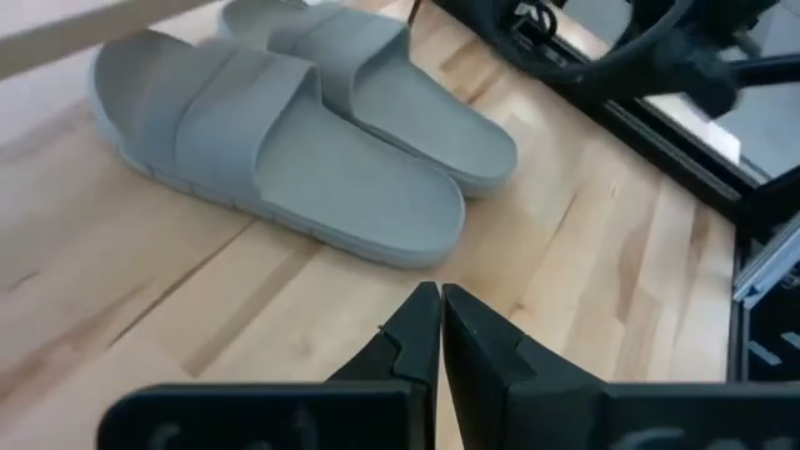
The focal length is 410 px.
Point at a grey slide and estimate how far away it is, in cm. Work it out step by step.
Position in the image: (215, 119)
Endpoints: (91, 71), (464, 206)
Size in the image = √((464 − 91)² + (206 − 71)²) = 397 px
Actual size ≈ 25.5 cm
Distance from the camera = focal length × actual size / size in the image = 410 × 25.5 / 397 = 26.3 cm
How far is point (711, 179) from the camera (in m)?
0.460
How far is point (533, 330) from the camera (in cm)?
30.5
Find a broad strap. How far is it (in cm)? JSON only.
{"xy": [340, 36], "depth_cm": 29.9}
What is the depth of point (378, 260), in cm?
28.9
